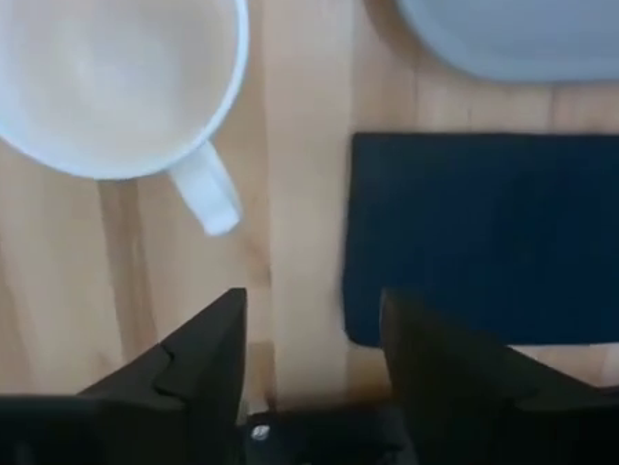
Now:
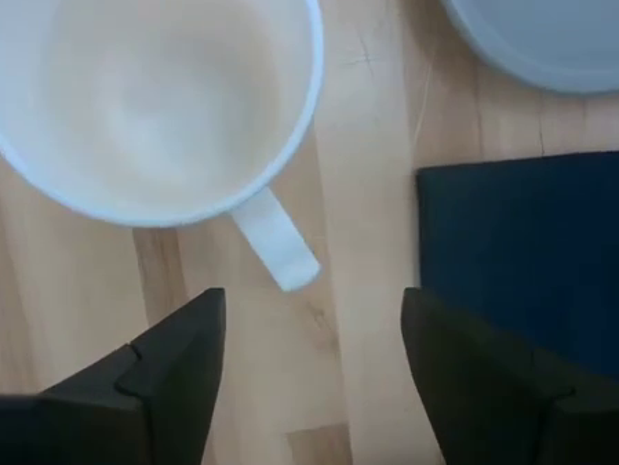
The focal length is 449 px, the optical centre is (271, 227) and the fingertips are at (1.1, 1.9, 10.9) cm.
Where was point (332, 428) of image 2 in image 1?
[260, 347]
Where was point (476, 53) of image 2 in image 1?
[414, 34]
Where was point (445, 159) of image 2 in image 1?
[382, 123]
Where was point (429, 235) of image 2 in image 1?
[358, 192]
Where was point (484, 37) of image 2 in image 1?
[422, 21]
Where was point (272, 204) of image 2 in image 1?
[207, 161]
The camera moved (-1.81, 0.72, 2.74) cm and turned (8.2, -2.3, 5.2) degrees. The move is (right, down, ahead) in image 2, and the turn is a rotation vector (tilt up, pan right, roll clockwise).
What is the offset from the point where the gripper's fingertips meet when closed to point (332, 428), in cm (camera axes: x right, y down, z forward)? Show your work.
Match in image 1: (260, 347)
Lens distortion: small
With the camera's turn undone = (260, 347) rotated by (-8.2, 2.3, -5.2) degrees = (292, 419)
Disparity in x = 292 − 332 = -40 px
Pixels from centre = 292 − 271 = 21 px
Depth = (focal length × move right − pixels from centre × move ahead) ÷ disparity = (449 × (-1.81) − 21 × 2.74) ÷ (-40) = (-812.69 − 57.54) ÷ (-40) = -870.23 ÷ (-40) = 21.8 cm
Right of the camera = (x − centre x) × depth ÷ focal length = (332 − 271) × 21.8 ÷ 449 = 3.0 cm
Down from the camera = (y − centre y) × depth ÷ focal length = (428 − 227) × 21.8 ÷ 449 = 9.8 cm
Offset = (right, down, depth) − fingertips = (3.0, 9.8, 21.8) − (1.1, 1.9, 10.9) = (1.9, 7.9, 10.9) cm
Between the fingers? no
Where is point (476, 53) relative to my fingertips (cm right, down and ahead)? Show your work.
Match in image 1: (414, 34)
Lens distortion: small
With the camera's turn undone = (414, 34) rotated by (-8.2, 2.3, -5.2) degrees = (412, 92)
Disparity in x = 412 − 476 = -64 px
Pixels from centre = 412 − 271 = 141 px
Depth = (focal length × move right − pixels from centre × move ahead) ÷ disparity = (449 × (-1.81) − 141 × 2.74) ÷ (-64) = (-812.69 − 386.34) ÷ (-64) = -1199.03 ÷ (-64) = 18.7 cm
Right of the camera ≈ 8.7 cm
Down from the camera ≈ -7.4 cm
Offset = (right, down, depth) − fingertips = (8.7, -7.4, 18.7) − (1.1, 1.9, 10.9) = (7.6, -9.3, 7.8) cm
Between the fingers? no
